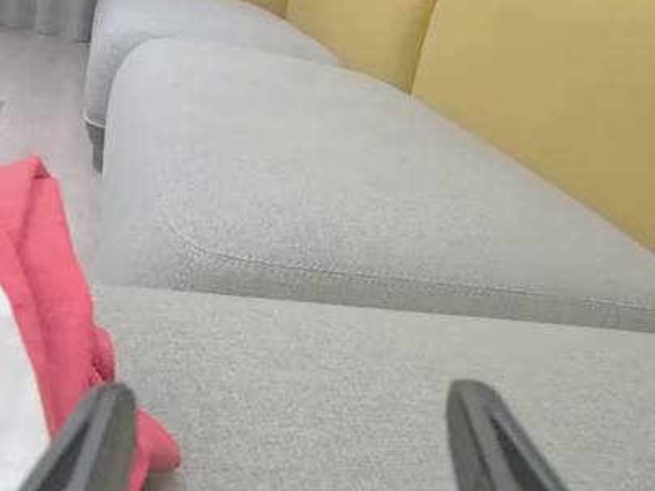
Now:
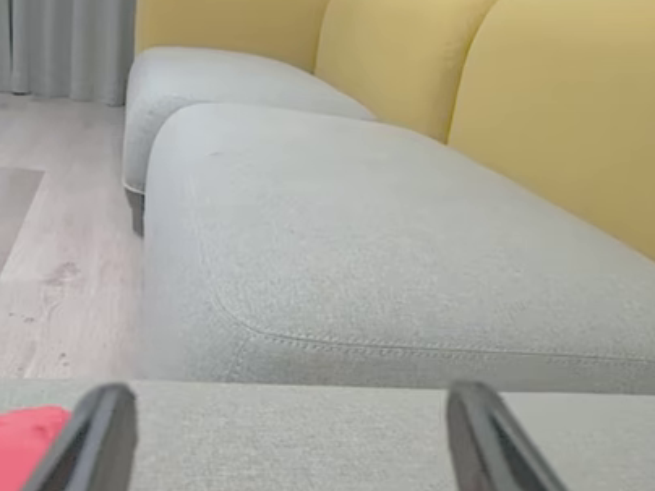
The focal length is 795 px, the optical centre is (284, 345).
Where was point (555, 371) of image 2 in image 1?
[486, 303]
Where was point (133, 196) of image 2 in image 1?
[94, 130]
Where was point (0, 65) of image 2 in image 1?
out of view
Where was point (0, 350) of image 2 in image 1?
out of view
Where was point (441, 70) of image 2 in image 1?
[408, 19]
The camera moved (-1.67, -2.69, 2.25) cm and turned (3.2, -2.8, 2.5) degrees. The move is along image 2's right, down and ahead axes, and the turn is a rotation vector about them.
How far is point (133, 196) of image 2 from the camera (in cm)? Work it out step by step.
Match in image 1: (94, 130)
Lens distortion: small
Corrected for the turn = (94, 130) rotated by (-3.2, 2.8, -2.5) degrees = (129, 186)
Parallax in y = 186 - 196 = -10 px
Pixels from centre = 186 - 345 = -159 px
Depth = (focal length * move down - pixels from centre * move ahead) / parallax = (795 * (-2.69) - (-159) * 2.25) / (-10) = (-2138.55 - (-357.75)) / (-10) = -1780.8 / (-10) = 178.1 cm
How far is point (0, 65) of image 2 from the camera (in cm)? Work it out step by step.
Match in image 1: out of view, so can't triangulate
Depth by eye ≈ 330.5 cm
